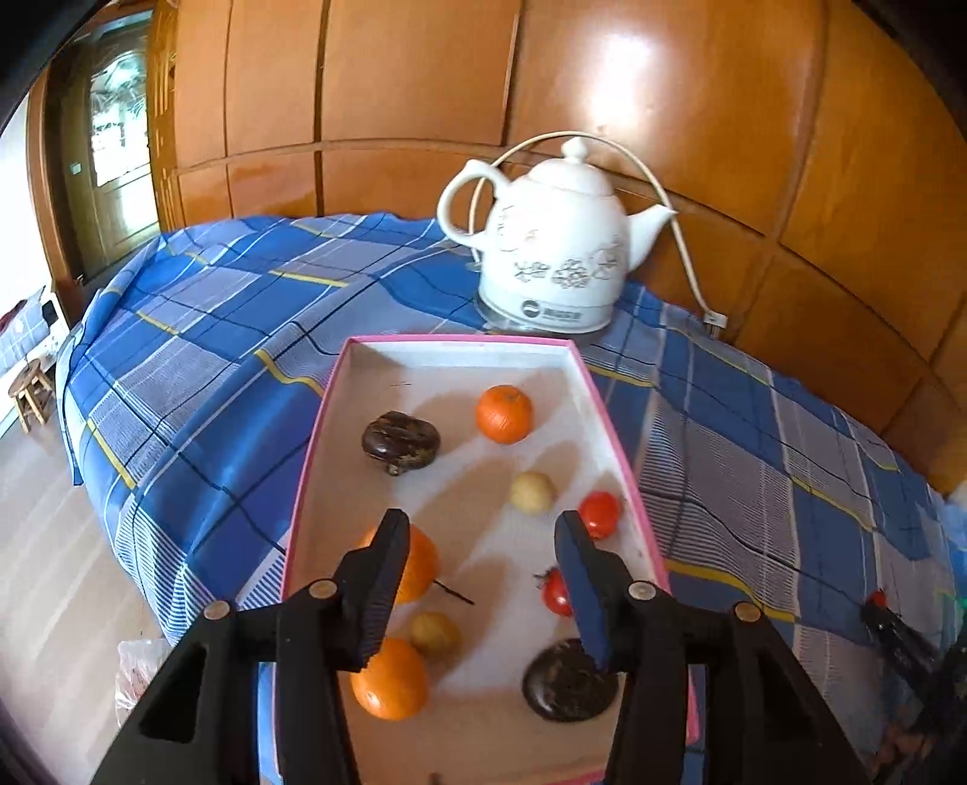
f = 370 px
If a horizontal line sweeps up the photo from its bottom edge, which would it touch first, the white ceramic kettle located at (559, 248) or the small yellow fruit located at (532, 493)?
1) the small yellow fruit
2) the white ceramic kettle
1) the small yellow fruit
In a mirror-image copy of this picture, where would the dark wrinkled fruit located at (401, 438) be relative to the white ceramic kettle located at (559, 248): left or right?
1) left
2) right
2) right
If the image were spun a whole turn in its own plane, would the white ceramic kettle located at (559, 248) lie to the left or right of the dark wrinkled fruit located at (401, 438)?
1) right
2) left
1) right
